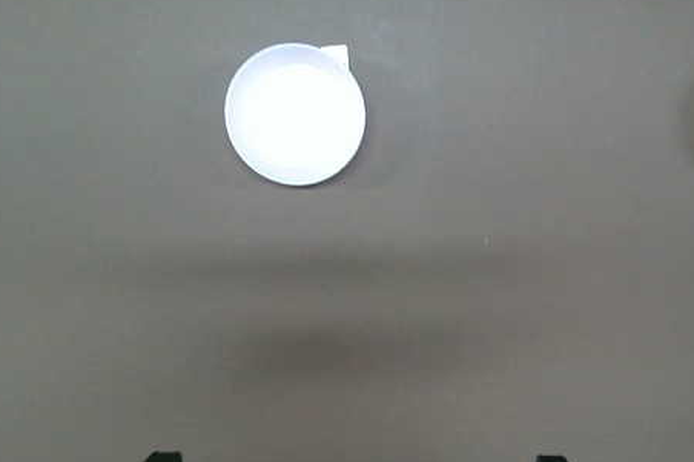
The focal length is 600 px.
At what distance from the camera does the white bowl at pixel (294, 105) appear?
Answer:
54.7 centimeters
The white bowl at pixel (294, 105): how wide?
Answer:
12.0 centimeters
